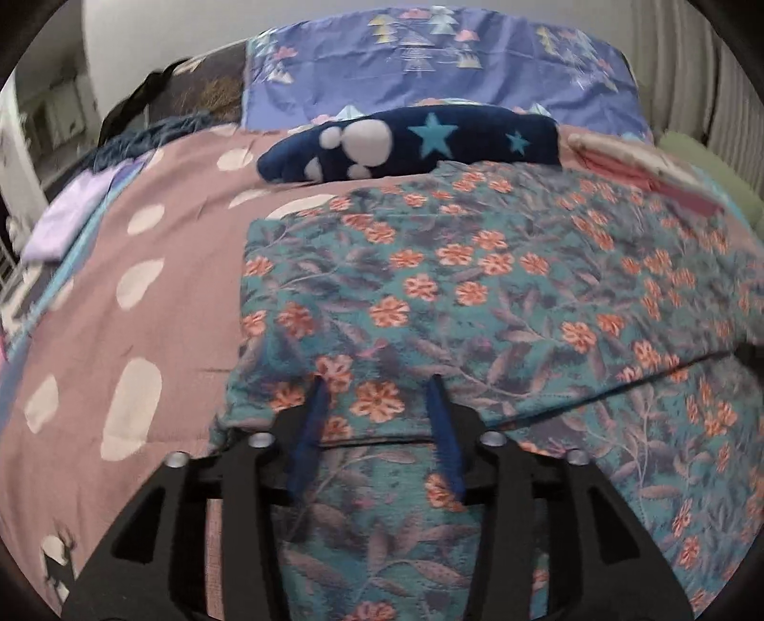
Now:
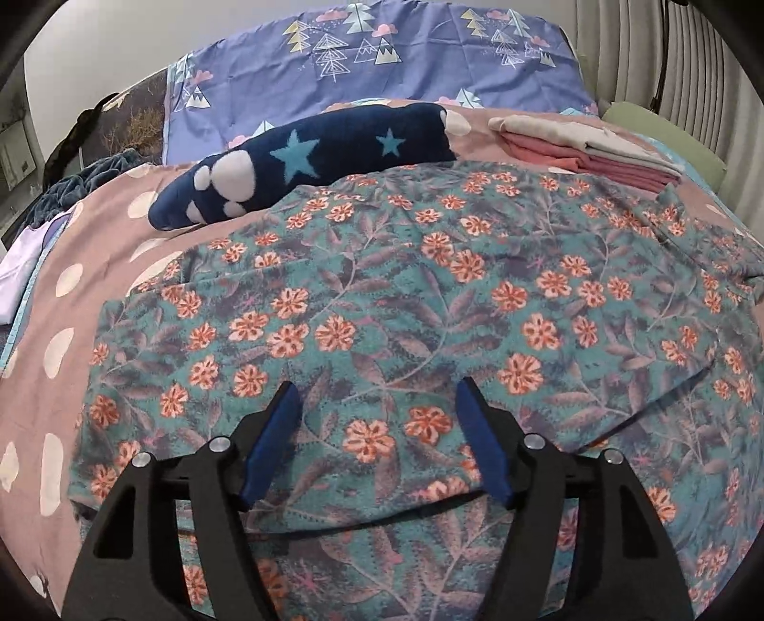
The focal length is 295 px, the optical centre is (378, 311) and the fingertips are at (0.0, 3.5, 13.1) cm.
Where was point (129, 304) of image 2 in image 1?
[294, 225]
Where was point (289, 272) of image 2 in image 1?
[482, 219]
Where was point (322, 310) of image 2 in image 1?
[519, 247]
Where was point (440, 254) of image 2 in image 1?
[587, 229]
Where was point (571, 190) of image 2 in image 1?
[651, 206]
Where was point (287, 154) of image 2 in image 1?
[425, 132]
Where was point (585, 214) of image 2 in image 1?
[663, 226]
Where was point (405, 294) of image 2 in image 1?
[574, 247]
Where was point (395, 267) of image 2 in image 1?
[562, 231]
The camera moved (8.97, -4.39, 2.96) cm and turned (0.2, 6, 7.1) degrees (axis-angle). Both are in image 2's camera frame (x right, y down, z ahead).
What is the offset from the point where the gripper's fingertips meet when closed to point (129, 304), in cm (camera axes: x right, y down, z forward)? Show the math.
Match in image 1: (294, 225)
Lens distortion: too large to triangulate
Depth ≈ 15.0 cm
Right of the camera ≈ -17.3 cm
Down from the camera ≈ -0.5 cm
From the fingertips = (right, down, depth) − fingertips = (-17.3, -0.5, 15.0) − (0.0, 3.5, 13.1) = (-17.3, -4.0, 1.9) cm
Is that point where the fingertips would close? no
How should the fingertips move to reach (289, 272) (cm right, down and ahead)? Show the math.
Match in image 1: (482, 219)
Lens distortion: small
Corrected for the turn = (482, 219) rotated by (-0.2, -6, -7.1) degrees = (437, 213)
Disparity in x = 437 − 289 = 148 px
Pixels from centre = 437 − 378 = 59 px
Depth = (focal length × move right − pixels from centre × move ahead) / disparity = (295 × 8.97 − 59 × 2.96) / 148 = (2646.15 − 174.64) / 148 = 2471.51 / 148 = 16.7 cm
Right of the camera ≈ -5.2 cm
Down from the camera ≈ -2.3 cm
From the fingertips = (right, down, depth) − fingertips = (-5.2, -2.3, 16.7) − (0.0, 3.5, 13.1) = (-5.2, -5.8, 3.6) cm
Is that point where the fingertips would close? no
